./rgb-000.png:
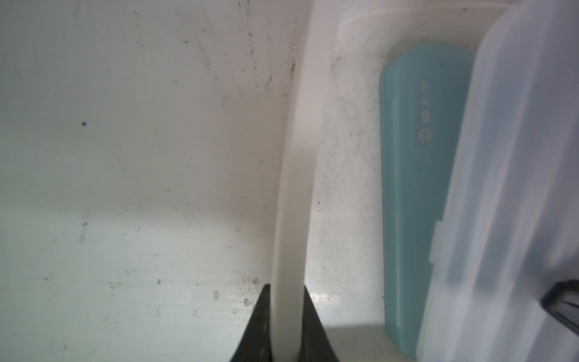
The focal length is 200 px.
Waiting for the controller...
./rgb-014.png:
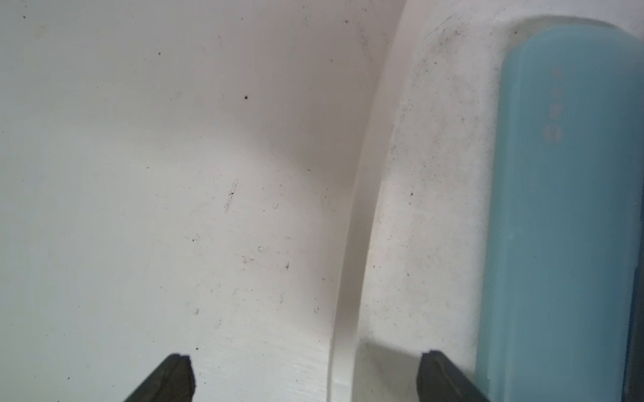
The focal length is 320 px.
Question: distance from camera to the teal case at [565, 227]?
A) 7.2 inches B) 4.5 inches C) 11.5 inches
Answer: A) 7.2 inches

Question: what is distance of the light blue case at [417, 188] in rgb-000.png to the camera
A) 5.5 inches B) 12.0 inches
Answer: A) 5.5 inches

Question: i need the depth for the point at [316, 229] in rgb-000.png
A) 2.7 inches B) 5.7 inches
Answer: B) 5.7 inches

